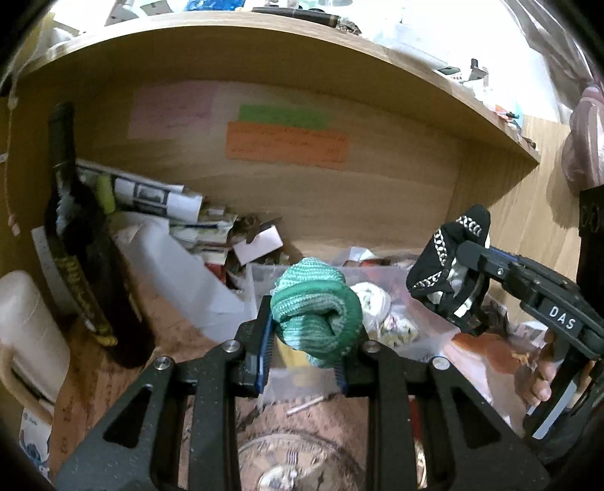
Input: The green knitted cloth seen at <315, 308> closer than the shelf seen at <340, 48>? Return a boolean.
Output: true
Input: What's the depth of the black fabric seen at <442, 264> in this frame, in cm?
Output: 14.8 centimetres
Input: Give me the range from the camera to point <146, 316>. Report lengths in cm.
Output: 23.0 centimetres
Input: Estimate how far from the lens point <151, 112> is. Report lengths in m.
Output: 0.270 metres
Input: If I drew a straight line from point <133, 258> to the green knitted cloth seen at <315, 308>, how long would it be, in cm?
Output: 21.7 centimetres
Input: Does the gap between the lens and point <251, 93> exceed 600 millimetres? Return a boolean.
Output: false
